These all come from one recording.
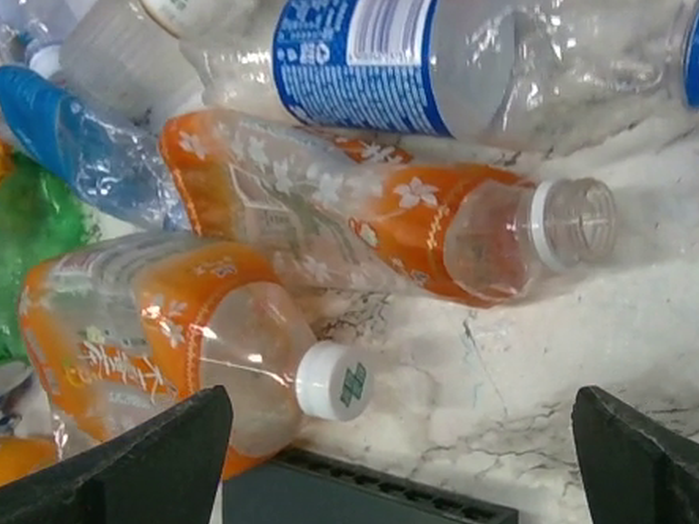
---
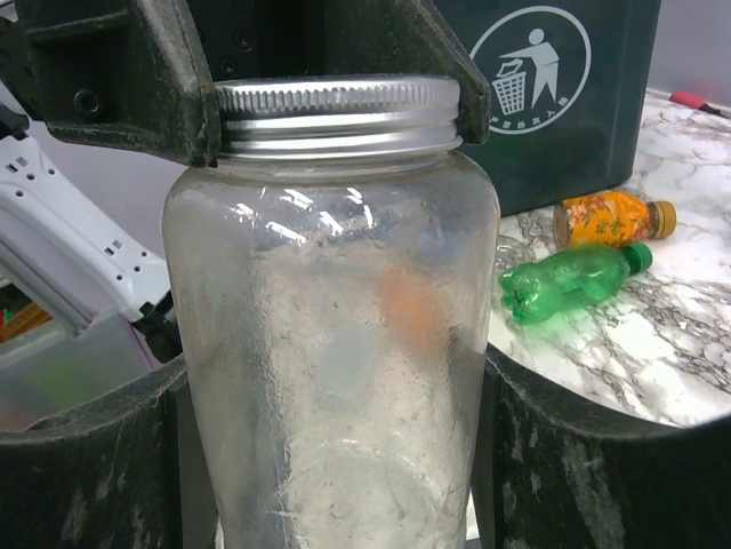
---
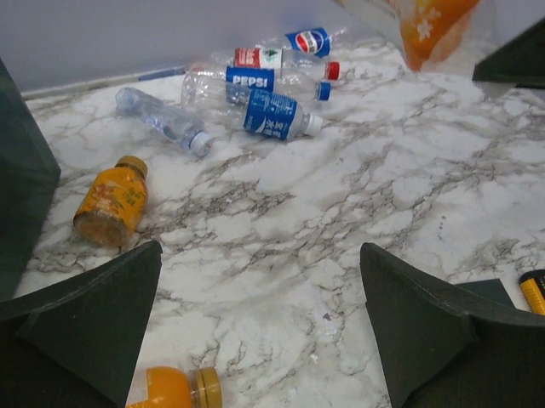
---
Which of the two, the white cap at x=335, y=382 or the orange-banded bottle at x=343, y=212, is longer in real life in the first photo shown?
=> The orange-banded bottle.
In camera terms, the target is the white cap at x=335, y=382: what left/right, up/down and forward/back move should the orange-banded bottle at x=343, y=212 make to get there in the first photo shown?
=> 0.006 metres to the left, 0.061 metres down and 0.021 metres forward.
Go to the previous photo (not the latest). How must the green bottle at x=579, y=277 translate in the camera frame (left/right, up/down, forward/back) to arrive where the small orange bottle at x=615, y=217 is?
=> 0.060 metres to the right, 0.064 metres up and 0.044 metres forward.
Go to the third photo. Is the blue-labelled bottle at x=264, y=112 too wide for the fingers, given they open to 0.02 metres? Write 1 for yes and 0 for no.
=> 1
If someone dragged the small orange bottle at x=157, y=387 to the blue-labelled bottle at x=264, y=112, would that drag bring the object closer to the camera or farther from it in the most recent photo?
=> Farther.
